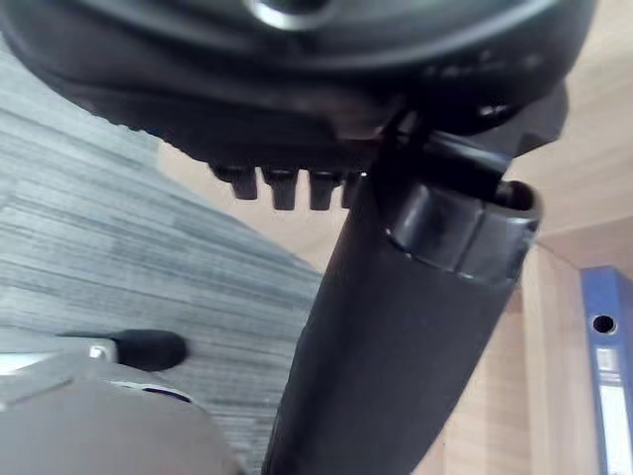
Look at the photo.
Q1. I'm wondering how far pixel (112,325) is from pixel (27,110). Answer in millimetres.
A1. 388 mm

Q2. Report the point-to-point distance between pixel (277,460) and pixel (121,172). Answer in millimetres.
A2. 638 mm

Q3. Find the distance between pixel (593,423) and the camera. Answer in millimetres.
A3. 319 mm

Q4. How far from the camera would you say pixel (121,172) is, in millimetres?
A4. 554 mm

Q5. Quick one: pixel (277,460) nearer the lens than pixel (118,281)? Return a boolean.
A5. true

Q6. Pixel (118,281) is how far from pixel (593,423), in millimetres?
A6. 697 mm

